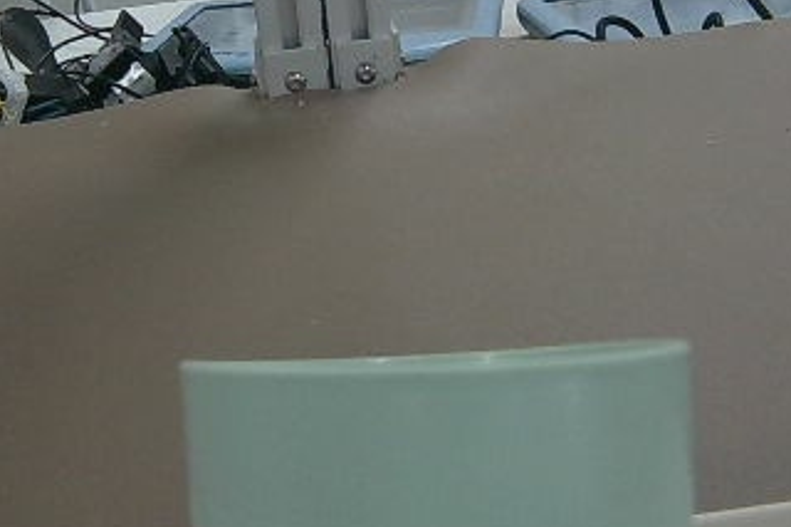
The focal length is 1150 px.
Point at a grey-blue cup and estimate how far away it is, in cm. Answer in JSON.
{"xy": [456, 515], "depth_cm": 11.9}
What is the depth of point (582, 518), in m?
0.121
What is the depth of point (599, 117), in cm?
48.2
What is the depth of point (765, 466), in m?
0.262
